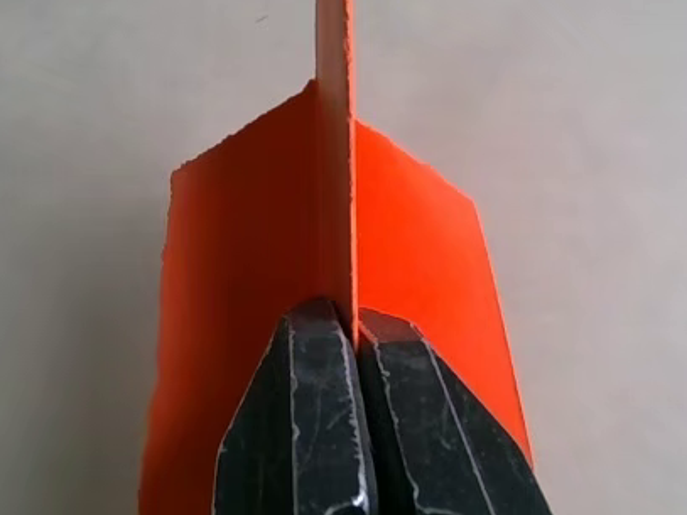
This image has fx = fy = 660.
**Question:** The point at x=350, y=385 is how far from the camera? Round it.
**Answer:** 7 centimeters

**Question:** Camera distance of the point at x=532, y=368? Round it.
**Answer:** 13 centimeters

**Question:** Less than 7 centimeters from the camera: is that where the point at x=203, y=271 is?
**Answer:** No

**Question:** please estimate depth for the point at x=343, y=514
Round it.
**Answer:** 6 centimeters

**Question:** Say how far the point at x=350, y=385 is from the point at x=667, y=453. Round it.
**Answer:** 9 centimeters

